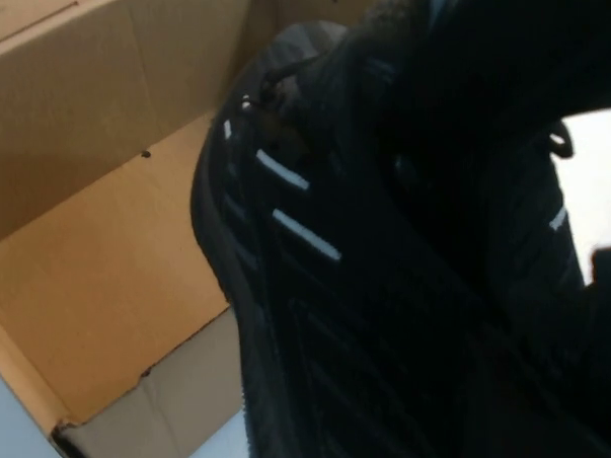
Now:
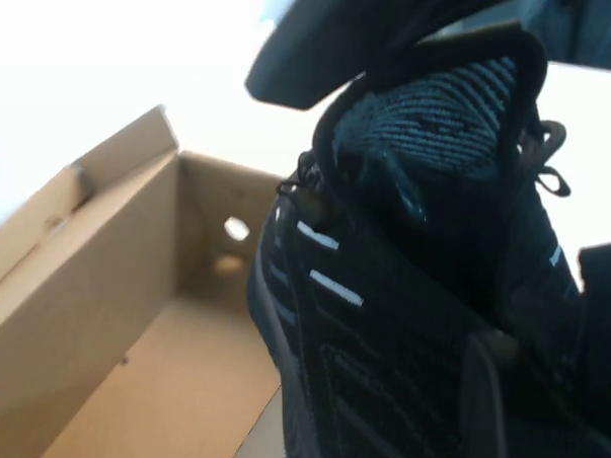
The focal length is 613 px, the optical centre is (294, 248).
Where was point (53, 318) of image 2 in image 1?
[81, 67]
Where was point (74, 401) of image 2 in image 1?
[79, 179]
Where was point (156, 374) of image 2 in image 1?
[179, 179]
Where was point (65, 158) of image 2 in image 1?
out of view
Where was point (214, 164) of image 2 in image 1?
out of view
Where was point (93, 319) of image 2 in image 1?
[126, 90]
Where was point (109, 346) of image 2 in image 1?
[135, 130]
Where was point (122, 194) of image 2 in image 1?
out of view
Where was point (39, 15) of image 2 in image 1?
out of view
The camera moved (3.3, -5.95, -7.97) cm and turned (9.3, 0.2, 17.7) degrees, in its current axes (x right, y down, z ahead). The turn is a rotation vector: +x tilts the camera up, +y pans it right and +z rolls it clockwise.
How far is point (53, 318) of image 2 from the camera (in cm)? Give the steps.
Same point in image 1: (81, 67)
Lens distortion: small
Corrected for the turn = (81, 67) rotated by (-9.3, -0.2, -17.7) degrees = (55, 240)
Disparity in y = 240 - 318 = -78 px
Pixels from centre = 240 - 248 = -8 px
Depth = (focal length · move down - pixels from centre · move ahead) / disparity = (613 · (-5.95) - (-8) · (-7.97)) / (-78) = (-3647.35 - 63.76) / (-78) = -3711.11 / (-78) = 47.6 cm
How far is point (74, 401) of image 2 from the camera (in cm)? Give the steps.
Same point in image 1: (79, 179)
Lens distortion: small
Corrected for the turn = (79, 179) rotated by (-9.3, -0.2, -17.7) degrees = (80, 346)
Disparity in y = 346 - 401 = -55 px
Pixels from centre = 346 - 248 = 98 px
Depth = (focal length · move down - pixels from centre · move ahead) / disparity = (613 · (-5.95) - 98 · (-7.97)) / (-55) = (-3647.35 - (-781.06)) / (-55) = -2866.29 / (-55) = 52.1 cm
